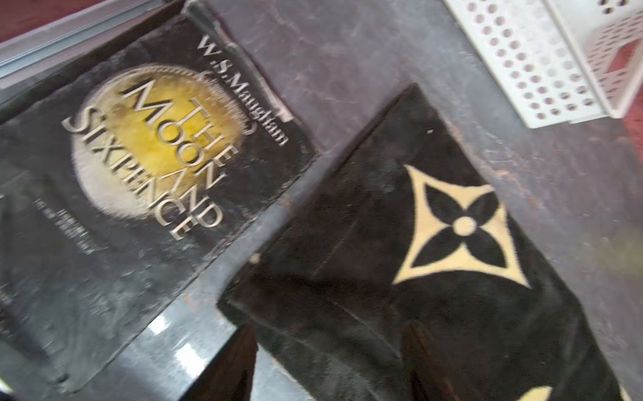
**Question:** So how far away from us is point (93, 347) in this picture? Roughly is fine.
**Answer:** Looks like 0.16 metres.

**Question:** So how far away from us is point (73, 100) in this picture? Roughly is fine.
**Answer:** Looks like 0.17 metres.

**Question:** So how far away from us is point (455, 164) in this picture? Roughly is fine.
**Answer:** Looks like 0.25 metres.

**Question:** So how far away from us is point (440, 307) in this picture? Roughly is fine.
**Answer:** Looks like 0.24 metres.

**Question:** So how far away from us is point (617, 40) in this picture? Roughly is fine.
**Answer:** Looks like 0.31 metres.

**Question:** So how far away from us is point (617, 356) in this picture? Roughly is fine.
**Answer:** Looks like 0.36 metres.

